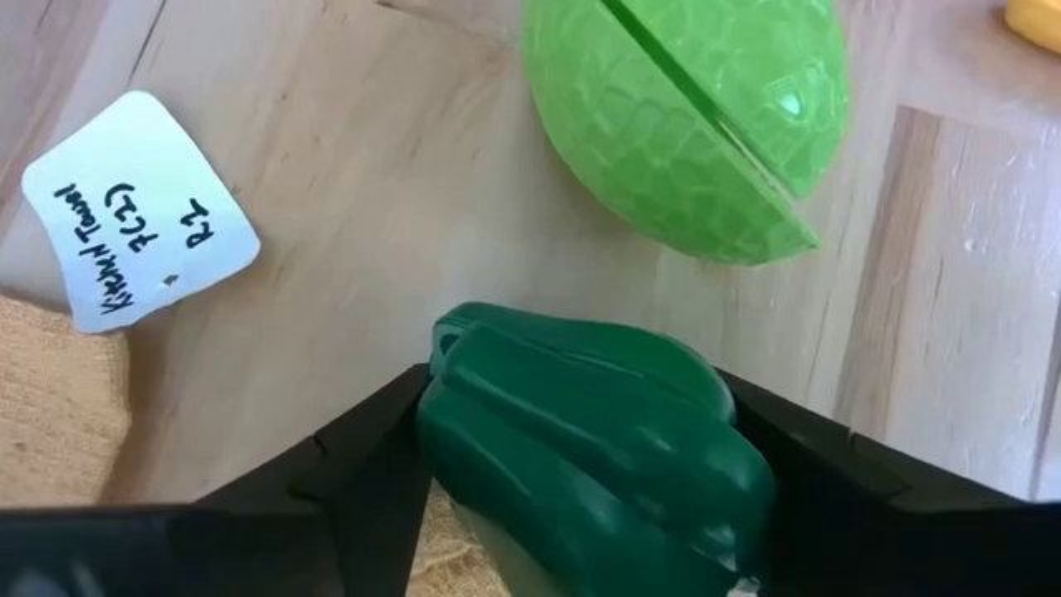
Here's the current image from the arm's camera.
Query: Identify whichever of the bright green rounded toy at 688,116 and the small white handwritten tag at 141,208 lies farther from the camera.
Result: The small white handwritten tag.
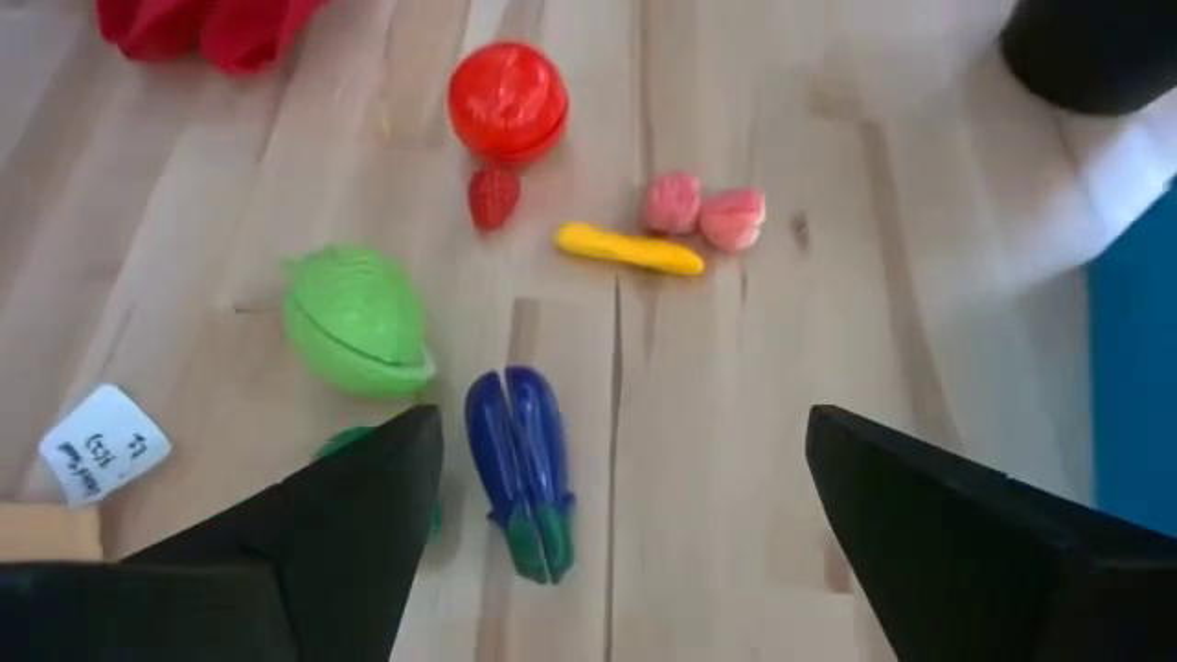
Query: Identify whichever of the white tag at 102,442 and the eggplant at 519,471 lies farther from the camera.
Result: The white tag.
